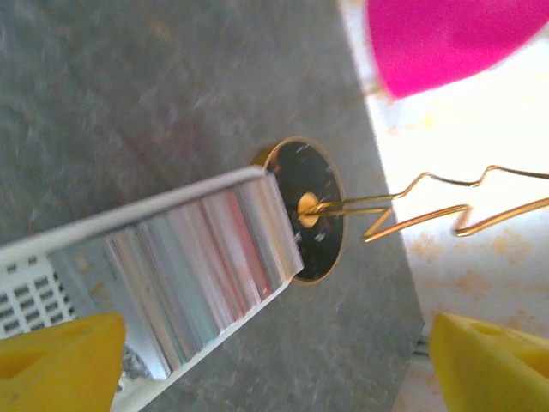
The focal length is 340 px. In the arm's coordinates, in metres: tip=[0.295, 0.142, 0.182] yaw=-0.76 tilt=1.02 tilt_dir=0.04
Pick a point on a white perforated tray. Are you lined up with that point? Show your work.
White perforated tray: pixel (35, 302)
Spot straight below the gripper: (93, 302)
Error right in the picture ≈ -0.019 m
Error up in the picture ≈ 0.000 m
Picture right, in the arm's axes = (cos(yaw), sin(yaw)) = (cos(-0.76), sin(-0.76)) = (0.725, -0.689)
Picture up, in the arm's axes = (-sin(yaw), cos(yaw)) = (0.689, 0.725)
Move = error right * picture right + error up * picture up = -0.019 * (0.725, -0.689) + 0.000 * (0.689, 0.725) = (-0.014, 0.013) m
Target = tip + move = (0.295, 0.142) + (-0.014, 0.013) = (0.281, 0.155) m
Length of the move = sqrt((-0.014)^2 + 0.013^2) = 0.019 m
Lined up (within 0.02 m)? 0.019 < 0.02, so yes
